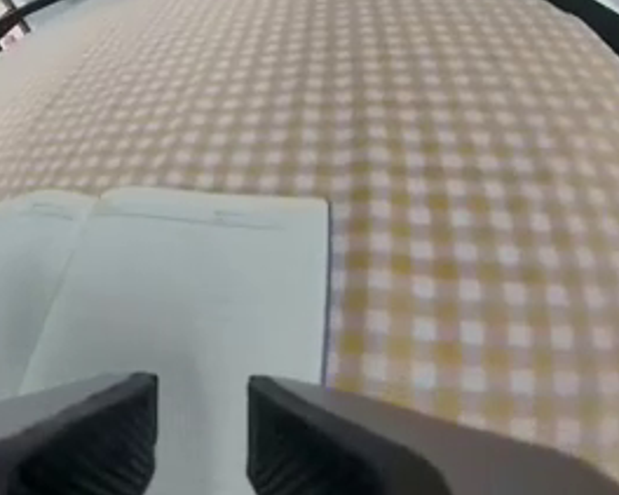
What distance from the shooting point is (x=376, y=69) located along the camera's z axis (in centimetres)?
25.2

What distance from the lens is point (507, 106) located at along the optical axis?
221 millimetres

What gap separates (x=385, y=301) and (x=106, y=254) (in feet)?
0.510

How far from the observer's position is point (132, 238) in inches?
7.52

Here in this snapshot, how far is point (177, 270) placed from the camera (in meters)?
0.178

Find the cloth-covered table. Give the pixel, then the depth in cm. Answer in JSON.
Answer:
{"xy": [502, 144], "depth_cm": 20.5}

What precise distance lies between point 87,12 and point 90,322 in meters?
0.610

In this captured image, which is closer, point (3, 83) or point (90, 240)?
point (90, 240)

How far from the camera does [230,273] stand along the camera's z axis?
0.578ft

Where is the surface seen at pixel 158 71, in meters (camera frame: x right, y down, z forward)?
(-0.140, -0.172, 0.292)

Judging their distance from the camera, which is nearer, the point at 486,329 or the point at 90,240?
the point at 486,329

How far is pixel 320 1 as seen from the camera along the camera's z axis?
326 mm

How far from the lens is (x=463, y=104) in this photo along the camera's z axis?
0.737ft

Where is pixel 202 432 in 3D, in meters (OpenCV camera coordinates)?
(-0.040, 0.079, 0.138)

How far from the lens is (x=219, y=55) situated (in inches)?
11.43

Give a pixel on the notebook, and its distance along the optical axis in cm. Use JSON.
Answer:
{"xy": [148, 282], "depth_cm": 17.5}

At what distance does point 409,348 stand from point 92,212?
0.666 ft

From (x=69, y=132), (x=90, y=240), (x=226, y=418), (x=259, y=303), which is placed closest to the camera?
(x=226, y=418)

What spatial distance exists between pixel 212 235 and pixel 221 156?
64 mm
